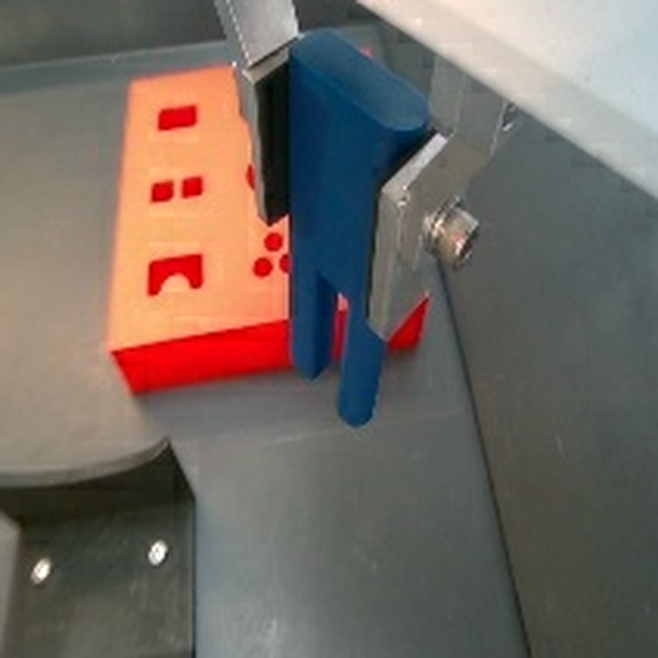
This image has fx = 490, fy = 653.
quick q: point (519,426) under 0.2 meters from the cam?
nope
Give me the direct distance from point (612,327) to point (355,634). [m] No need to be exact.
0.21 meters
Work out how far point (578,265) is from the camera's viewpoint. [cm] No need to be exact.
32 centimeters
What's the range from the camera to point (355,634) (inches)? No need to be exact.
12 inches
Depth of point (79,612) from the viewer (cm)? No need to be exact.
30 centimeters
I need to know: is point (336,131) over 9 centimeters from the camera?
yep
